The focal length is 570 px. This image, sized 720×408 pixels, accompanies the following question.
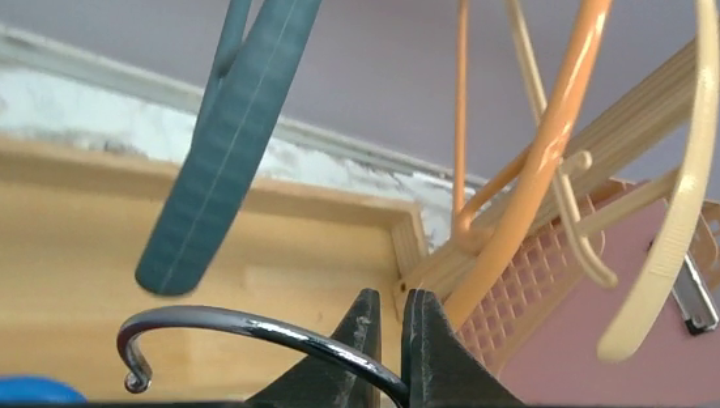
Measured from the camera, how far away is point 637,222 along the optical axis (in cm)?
54.0

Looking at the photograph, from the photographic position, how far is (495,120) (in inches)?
31.08

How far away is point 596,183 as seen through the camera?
0.468 meters

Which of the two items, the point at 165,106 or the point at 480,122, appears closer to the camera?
the point at 165,106

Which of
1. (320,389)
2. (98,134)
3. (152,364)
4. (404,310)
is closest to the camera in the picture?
(320,389)

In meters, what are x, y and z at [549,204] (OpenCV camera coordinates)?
(0.171, 0.001, 0.495)

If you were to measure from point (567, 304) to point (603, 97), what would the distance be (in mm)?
344

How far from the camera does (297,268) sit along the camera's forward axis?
62.9 centimetres

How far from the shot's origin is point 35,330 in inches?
18.65

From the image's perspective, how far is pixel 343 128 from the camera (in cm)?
77.8

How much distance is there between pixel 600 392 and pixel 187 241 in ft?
1.713

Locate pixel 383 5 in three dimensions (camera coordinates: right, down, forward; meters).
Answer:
(0.027, -0.208, 0.608)

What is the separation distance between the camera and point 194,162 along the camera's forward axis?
13.6cm

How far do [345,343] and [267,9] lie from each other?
76 millimetres

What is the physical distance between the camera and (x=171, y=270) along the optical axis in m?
0.146

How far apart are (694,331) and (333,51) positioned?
0.479 meters

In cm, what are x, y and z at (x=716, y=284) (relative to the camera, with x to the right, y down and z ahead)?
(46.4, 10.4, 67.9)

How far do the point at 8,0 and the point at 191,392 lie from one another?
0.408m

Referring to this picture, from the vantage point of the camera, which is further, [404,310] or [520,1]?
[520,1]

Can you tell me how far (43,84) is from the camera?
1.953ft

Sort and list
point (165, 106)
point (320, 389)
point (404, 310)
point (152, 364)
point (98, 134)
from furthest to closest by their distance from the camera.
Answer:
point (165, 106) > point (98, 134) > point (152, 364) > point (404, 310) > point (320, 389)

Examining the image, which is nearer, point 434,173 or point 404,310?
point 404,310

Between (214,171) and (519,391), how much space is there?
552mm
